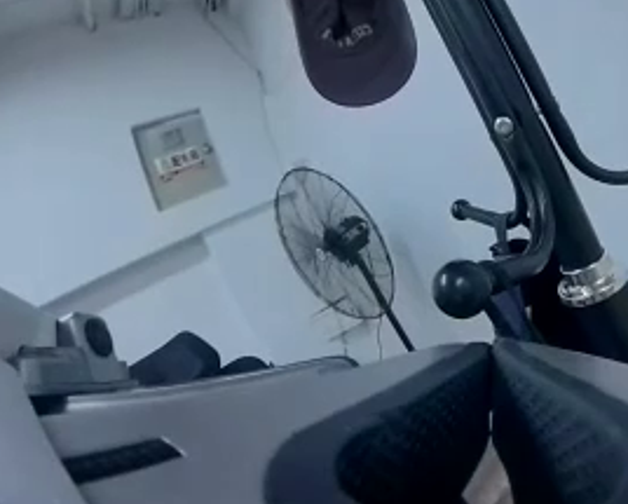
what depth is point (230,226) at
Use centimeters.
236.4cm
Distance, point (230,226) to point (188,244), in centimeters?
27.0cm
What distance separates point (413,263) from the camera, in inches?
74.2in
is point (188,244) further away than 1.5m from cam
Yes
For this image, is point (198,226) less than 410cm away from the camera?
Yes
